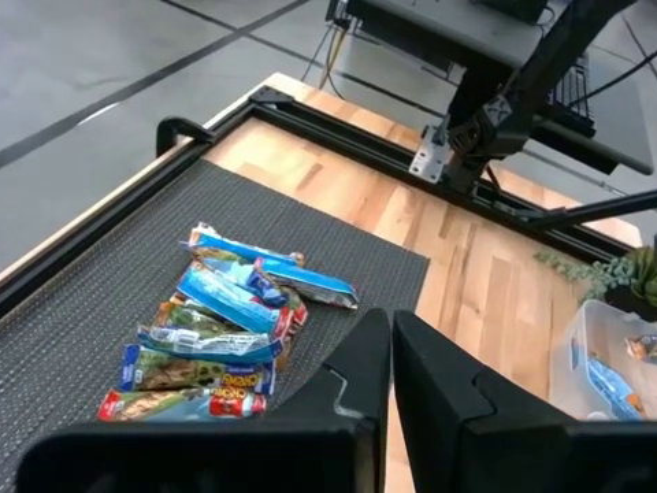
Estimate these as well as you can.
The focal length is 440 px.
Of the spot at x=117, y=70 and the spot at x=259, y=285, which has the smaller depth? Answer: That's the spot at x=259, y=285.
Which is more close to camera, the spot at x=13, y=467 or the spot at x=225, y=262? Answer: the spot at x=13, y=467
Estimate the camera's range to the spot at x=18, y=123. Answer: The spot at x=18, y=123 sits about 185 centimetres away.
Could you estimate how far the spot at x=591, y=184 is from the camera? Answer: The spot at x=591, y=184 sits about 255 centimetres away.
